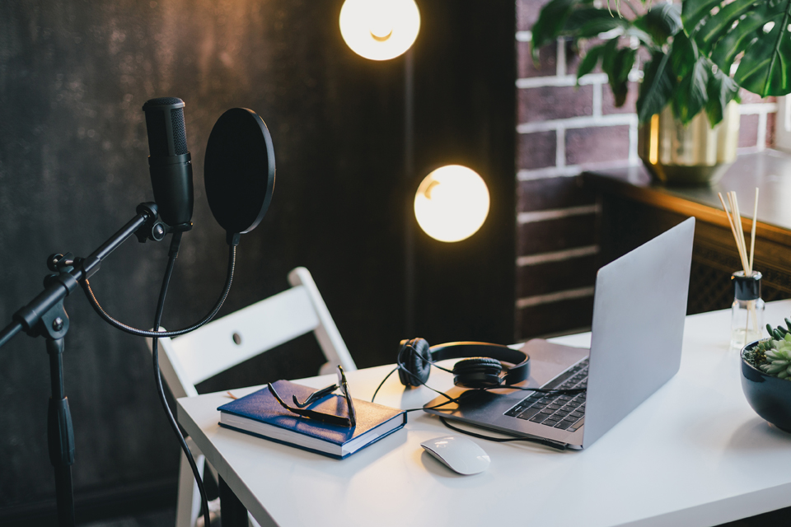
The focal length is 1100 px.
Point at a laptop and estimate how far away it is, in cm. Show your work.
Pixel: (610, 358)
Edges: (506, 432), (694, 230)
Size in pixels = √((694 - 506)² + (432 - 230)²) = 276 px
Actual size ≈ 36.6 cm
Depth = focal length · actual size / size in pixels = 1100 · 36.6 / 276 = 145.9 cm
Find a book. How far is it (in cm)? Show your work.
Pixel: (309, 430)
Edges: (217, 408), (403, 426)
Size in pixels = √((403 - 217)² + (426 - 408)²) = 187 px
Actual size ≈ 24.5 cm
Depth = focal length · actual size / size in pixels = 1100 · 24.5 / 187 = 144.1 cm
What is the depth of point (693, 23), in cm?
176.4
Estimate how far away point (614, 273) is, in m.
1.342
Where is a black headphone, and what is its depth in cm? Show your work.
Pixel: (464, 370)
Edges: (396, 360), (528, 366)
Size in pixels = √((528 - 396)² + (366 - 360)²) = 132 px
Actual size ≈ 19.0 cm
Depth = focal length · actual size / size in pixels = 1100 · 19.0 / 132 = 158.3 cm
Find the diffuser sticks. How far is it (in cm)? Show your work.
Pixel: (744, 278)
Edges: (734, 193), (747, 342)
Size in pixels = √((747 - 734)² + (342 - 193)²) = 150 px
Actual size ≈ 22.6 cm
Depth = focal length · actual size / size in pixels = 1100 · 22.6 / 150 = 165.7 cm
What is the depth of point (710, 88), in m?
1.900
